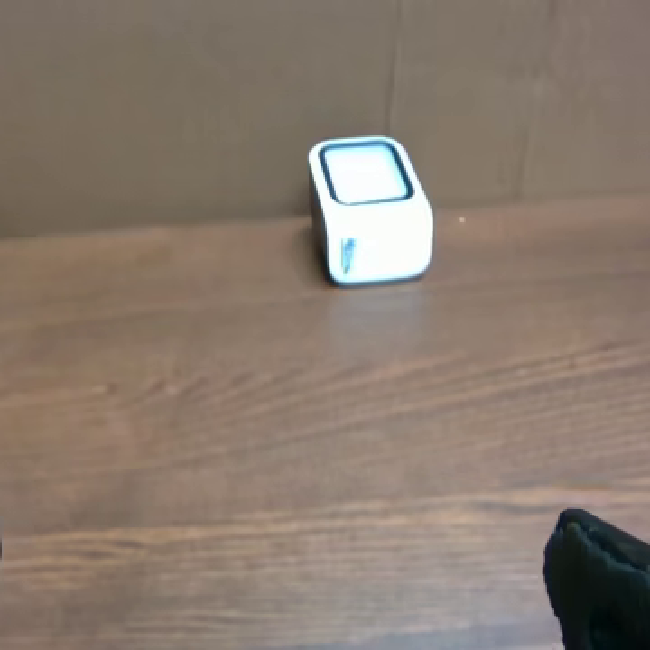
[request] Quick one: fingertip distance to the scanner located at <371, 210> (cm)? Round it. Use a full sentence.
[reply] From the end effector fingertips to the scanner located at <371, 210> it is 42 cm.
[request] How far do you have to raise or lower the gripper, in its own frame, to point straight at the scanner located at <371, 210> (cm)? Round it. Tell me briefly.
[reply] The gripper should go 5 cm down.
